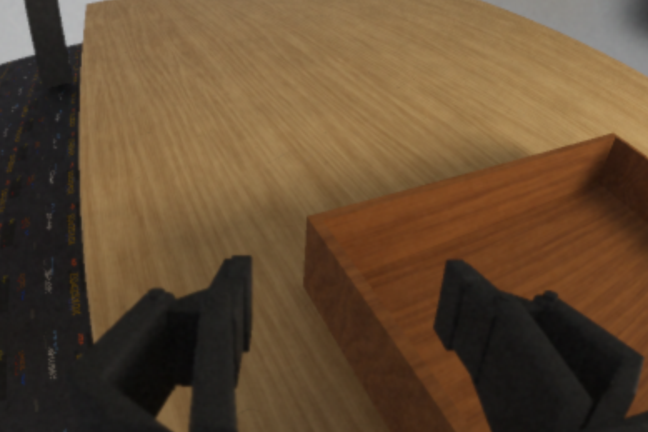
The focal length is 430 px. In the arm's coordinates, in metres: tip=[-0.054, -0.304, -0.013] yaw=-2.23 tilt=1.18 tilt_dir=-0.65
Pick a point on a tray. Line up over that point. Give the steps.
Tray: at (527, 244)
Spot straight below the gripper: (329, 396)
Gap right in the picture ≈ 0.140 m
Gap up in the picture ≈ 0.096 m
Picture right, in the arm's axes = (cos(yaw), sin(yaw)) = (cos(-2.23), sin(-2.23)) = (-0.612, -0.790)
Picture up, in the arm's axes = (-sin(yaw), cos(yaw)) = (0.790, -0.612)
Move = gap right * picture right + gap up * picture up = 0.140 * (-0.612, -0.790) + 0.096 * (0.790, -0.612) = (-0.010, -0.169) m
Target = tip + move = (-0.054, -0.304) + (-0.010, -0.169) = (-0.064, -0.473) m
Length of the move = sqrt((-0.010)^2 + (-0.169)^2) = 0.169 m
Lined up to begin with (within 0.02 m)? 0.169 >= 0.02, so no
